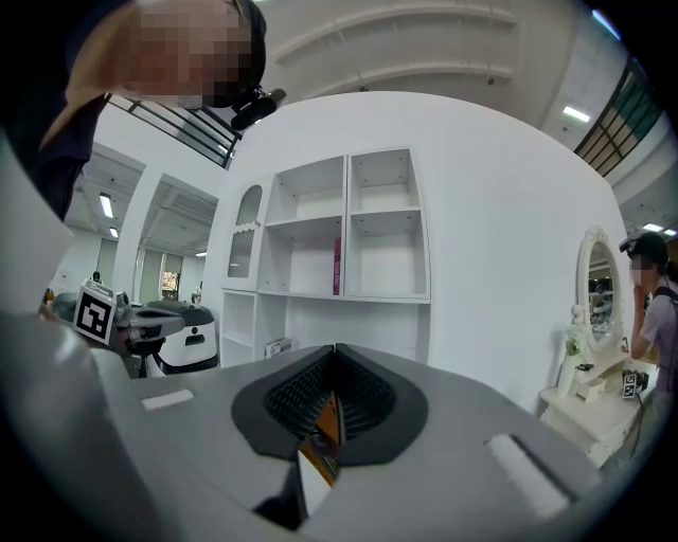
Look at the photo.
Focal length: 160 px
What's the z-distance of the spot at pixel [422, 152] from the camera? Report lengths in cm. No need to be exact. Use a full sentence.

The z-distance from the camera to the spot at pixel [422, 152] is 75 centimeters.

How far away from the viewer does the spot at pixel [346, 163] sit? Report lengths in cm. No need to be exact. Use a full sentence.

In this image, the depth of the spot at pixel [346, 163] is roughly 63 centimeters.

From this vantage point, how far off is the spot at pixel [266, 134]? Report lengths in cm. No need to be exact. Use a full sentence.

The z-distance from the camera to the spot at pixel [266, 134] is 150 centimeters.

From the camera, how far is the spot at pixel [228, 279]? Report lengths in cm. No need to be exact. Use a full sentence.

The distance from the camera to the spot at pixel [228, 279] comes out to 75 centimeters.

